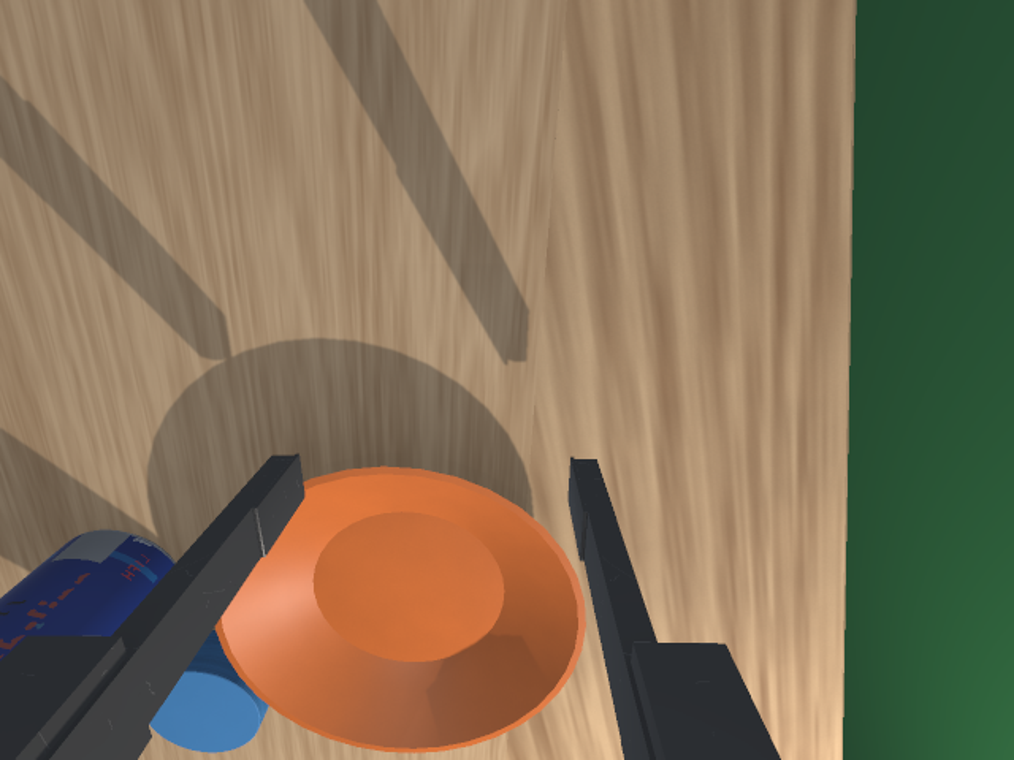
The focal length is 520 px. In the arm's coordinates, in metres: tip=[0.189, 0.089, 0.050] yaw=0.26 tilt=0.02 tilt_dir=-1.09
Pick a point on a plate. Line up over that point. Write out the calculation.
Plate: pixel (407, 613)
Going straight down, the gripper lands at: (436, 474)
Offset right in the image ≈ -0.018 m
Offset up in the image ≈ -0.082 m
Image right, in the arm's axes = (cos(yaw), sin(yaw)) = (cos(0.26), sin(0.26)) = (0.966, 0.257)
Image up, in the arm's axes = (-sin(yaw), cos(yaw)) = (-0.257, 0.966)
Move = offset right × image right + offset up × image up = -0.018 × (0.966, 0.257) + (-0.082) × (-0.257, 0.966) = (0.004, -0.084) m
Goal = tip + move = (0.189, 0.089) + (0.004, -0.084) = (0.193, 0.005) m
Distance to move = √(0.004² + (-0.084)²) = 0.084 m
Already lined up (within 0.02 m)? 0.084 ≥ 0.02, so no
